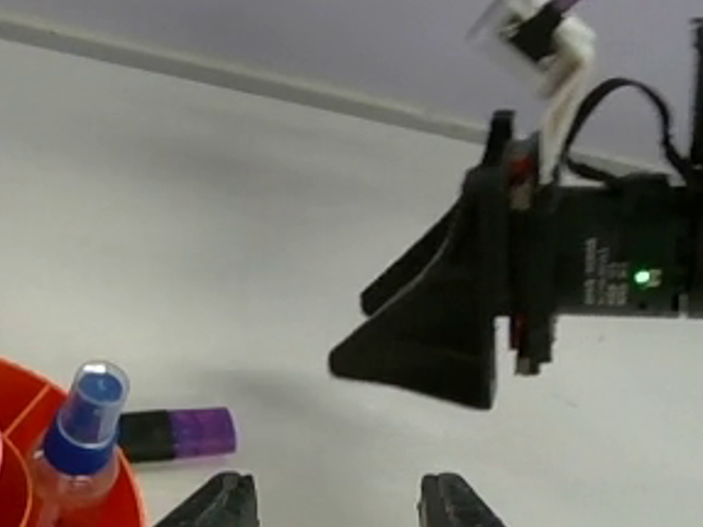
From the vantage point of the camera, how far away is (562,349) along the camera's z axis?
0.643 meters

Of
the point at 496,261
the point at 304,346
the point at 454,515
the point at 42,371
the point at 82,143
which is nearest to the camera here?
the point at 454,515

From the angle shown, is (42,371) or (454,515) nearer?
(454,515)

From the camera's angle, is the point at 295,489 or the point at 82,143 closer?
the point at 295,489

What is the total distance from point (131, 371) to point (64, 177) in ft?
0.455

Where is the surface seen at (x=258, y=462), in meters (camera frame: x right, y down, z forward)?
(-0.048, 0.102, 0.487)

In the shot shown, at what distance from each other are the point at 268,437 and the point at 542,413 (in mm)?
189

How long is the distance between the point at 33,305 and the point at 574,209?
28.0 centimetres

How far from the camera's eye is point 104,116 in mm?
616

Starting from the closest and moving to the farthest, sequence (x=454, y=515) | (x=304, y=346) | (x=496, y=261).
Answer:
(x=454, y=515)
(x=496, y=261)
(x=304, y=346)

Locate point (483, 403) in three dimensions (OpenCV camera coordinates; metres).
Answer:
(0.058, 0.061, 0.413)

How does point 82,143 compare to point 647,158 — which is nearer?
point 82,143

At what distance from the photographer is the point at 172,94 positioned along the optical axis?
659mm

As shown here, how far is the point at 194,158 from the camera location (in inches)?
24.58

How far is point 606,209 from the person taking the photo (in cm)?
38.2

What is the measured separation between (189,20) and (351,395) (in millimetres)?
314

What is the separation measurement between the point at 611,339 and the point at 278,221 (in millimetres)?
248

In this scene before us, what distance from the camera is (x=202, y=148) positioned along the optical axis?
633mm

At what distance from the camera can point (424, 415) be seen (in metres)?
0.553

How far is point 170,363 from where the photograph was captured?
19.93 inches

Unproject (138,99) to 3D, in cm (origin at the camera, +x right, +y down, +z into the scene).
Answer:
(-13.8, -10.4, 64.0)

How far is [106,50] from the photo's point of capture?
26.99 inches

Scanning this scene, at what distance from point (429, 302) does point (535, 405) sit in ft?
0.728
